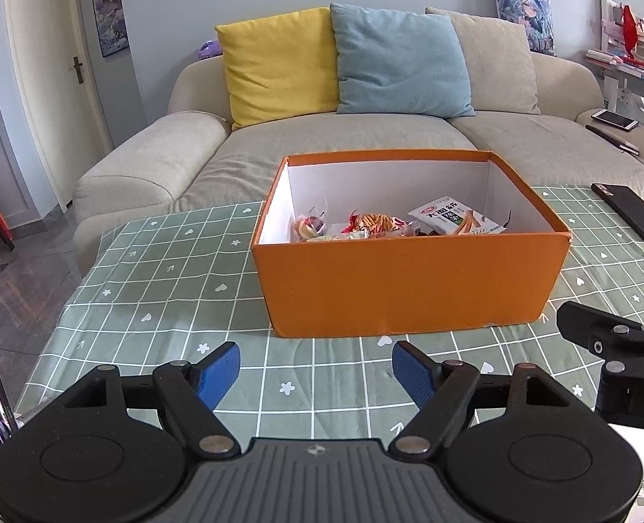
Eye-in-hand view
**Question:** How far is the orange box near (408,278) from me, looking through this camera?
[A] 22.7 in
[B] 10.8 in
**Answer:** [B] 10.8 in

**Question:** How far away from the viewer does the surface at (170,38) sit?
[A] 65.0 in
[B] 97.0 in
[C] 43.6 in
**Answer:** [C] 43.6 in

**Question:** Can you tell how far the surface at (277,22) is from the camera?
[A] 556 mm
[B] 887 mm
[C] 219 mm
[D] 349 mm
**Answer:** [B] 887 mm

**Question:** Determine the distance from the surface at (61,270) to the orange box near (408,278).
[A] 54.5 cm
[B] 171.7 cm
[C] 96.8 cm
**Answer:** [B] 171.7 cm

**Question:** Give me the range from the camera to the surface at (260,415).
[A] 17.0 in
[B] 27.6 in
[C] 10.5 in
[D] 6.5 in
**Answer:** [C] 10.5 in

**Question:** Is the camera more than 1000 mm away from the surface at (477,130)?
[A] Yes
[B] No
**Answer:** [B] No

